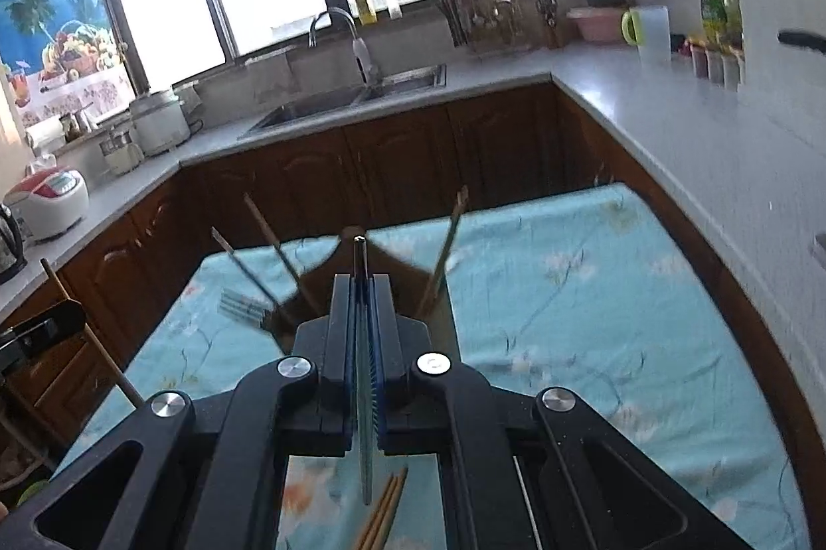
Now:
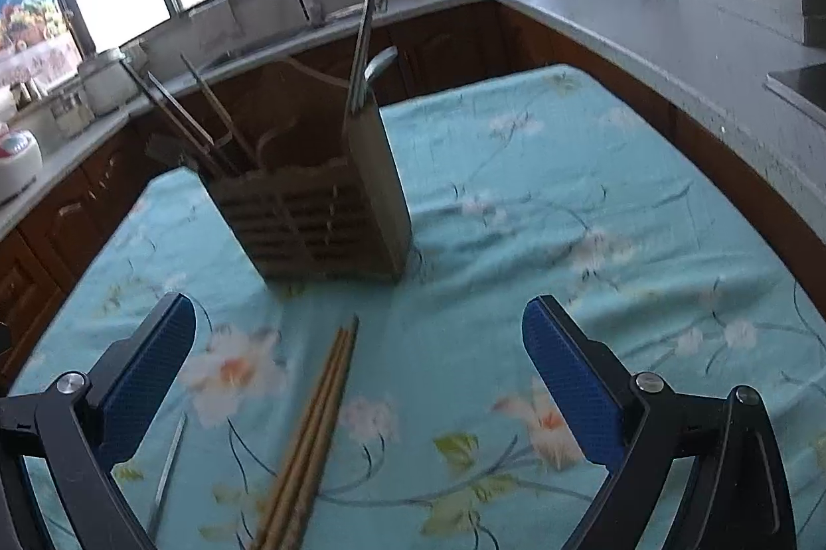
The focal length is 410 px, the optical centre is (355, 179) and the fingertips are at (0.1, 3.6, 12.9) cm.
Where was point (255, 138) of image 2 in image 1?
[326, 293]
